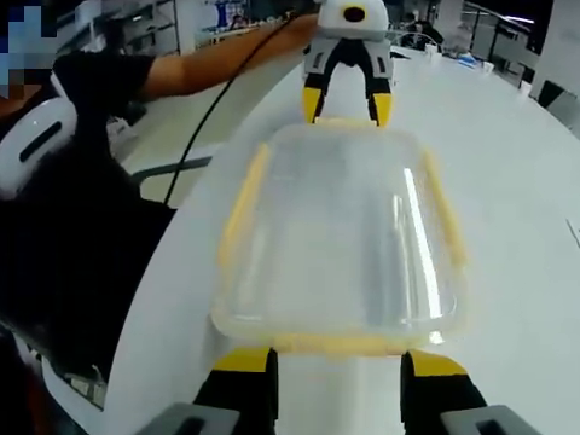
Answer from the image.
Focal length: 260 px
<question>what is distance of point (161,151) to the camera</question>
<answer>about 205.2 centimeters</answer>
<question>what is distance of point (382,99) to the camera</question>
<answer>about 22.6 centimeters</answer>
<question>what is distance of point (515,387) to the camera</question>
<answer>about 10.9 centimeters</answer>
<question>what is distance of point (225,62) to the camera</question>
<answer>about 34.9 centimeters</answer>
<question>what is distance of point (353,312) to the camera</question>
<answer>about 18.6 centimeters</answer>
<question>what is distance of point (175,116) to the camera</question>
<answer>about 262.0 centimeters</answer>
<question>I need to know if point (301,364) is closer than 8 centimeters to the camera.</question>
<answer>no</answer>
